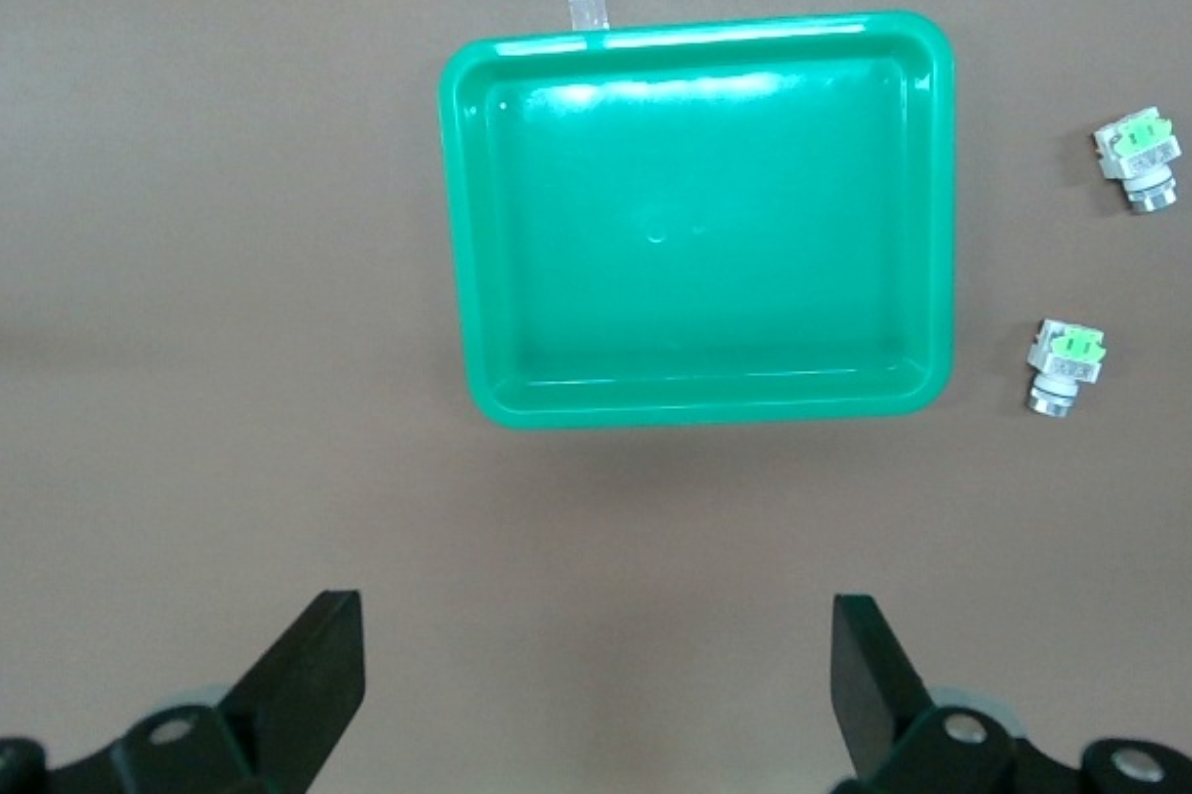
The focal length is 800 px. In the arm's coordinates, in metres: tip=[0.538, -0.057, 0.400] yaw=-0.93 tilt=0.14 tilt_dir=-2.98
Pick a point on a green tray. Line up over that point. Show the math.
Green tray: pixel (700, 214)
Going straight down, the gripper lands at: (674, 274)
Offset right in the picture ≈ 0.019 m
Offset up in the picture ≈ 0.042 m
Picture right, in the arm's axes = (cos(yaw), sin(yaw)) = (cos(-0.93), sin(-0.93)) = (0.598, -0.802)
Picture up, in the arm's axes = (-sin(yaw), cos(yaw)) = (0.802, 0.598)
Move = offset right × picture right + offset up × picture up = 0.019 × (0.598, -0.802) + 0.042 × (0.802, 0.598) = (0.045, 0.010) m
New position = tip + move = (0.538, -0.057) + (0.045, 0.010) = (0.583, -0.047) m
Distance to move = √(0.045² + 0.010²) = 0.046 m
Lined up before moving (within 0.02 m)? 0.046 ≥ 0.02, so no
